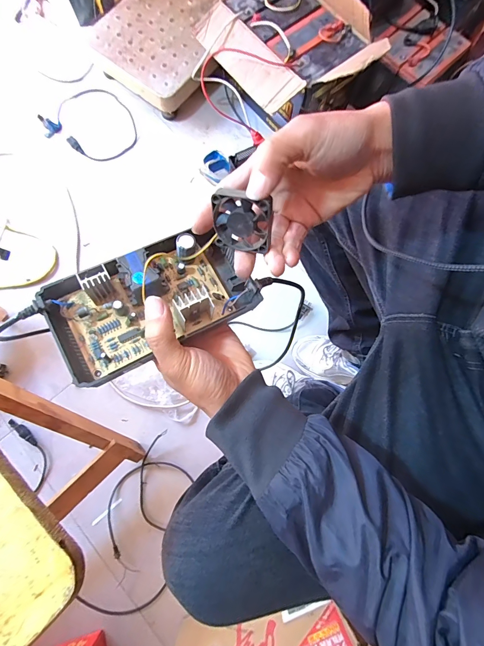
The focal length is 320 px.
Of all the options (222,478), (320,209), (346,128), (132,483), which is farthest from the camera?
(132,483)

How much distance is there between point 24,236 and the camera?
0.84 meters

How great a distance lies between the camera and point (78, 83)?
92.2 cm

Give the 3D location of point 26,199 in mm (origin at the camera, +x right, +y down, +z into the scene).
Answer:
(-579, -330, 871)

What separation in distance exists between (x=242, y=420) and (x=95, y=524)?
0.66 metres

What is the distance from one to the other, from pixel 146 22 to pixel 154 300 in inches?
39.09

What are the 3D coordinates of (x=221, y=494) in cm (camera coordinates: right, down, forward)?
(-2.1, 16.9, 32.1)

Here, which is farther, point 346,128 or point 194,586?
point 194,586

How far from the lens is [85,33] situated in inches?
37.25

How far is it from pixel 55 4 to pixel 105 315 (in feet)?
4.03

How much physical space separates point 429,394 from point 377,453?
8.5 centimetres

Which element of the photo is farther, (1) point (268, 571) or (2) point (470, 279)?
(2) point (470, 279)

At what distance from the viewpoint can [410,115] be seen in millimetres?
248

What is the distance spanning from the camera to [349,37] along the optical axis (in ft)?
2.46

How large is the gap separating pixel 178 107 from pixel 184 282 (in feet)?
2.56

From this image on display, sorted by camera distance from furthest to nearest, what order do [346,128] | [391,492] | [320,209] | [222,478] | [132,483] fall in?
1. [132,483]
2. [222,478]
3. [320,209]
4. [391,492]
5. [346,128]

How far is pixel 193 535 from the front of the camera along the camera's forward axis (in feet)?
0.98

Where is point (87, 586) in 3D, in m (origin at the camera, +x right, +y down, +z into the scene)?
(-0.334, 0.569, 0.702)

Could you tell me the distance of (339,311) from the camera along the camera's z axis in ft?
1.94

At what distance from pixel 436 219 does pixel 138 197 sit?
2.486 feet

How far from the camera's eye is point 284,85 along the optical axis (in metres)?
0.72

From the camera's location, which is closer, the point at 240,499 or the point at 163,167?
the point at 240,499

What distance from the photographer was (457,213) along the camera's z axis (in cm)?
38.5
